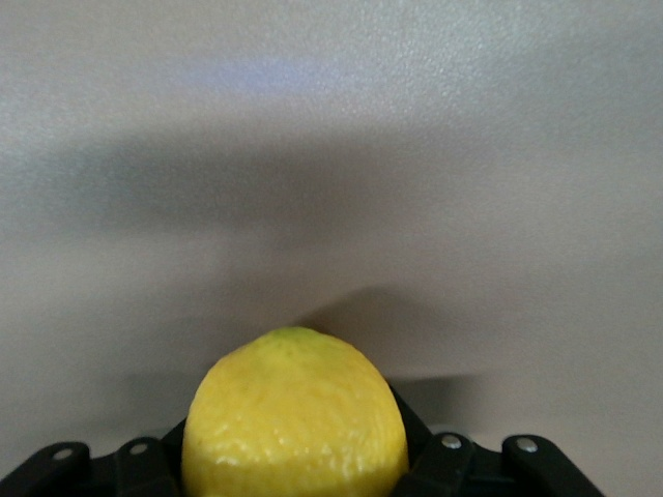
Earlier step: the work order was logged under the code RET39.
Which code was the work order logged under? RET39
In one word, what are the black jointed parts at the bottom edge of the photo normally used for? Gripping
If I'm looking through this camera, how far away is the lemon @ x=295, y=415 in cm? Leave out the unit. 9.5
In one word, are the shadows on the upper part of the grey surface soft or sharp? Soft
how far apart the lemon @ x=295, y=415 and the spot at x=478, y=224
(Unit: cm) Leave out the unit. 7.6
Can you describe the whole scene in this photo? A yellow lemon with a greenish tip sits at the bottom of the view, between the black fingers of a gripper. Behind it is a plain, pale grey surface with soft shadows across it.
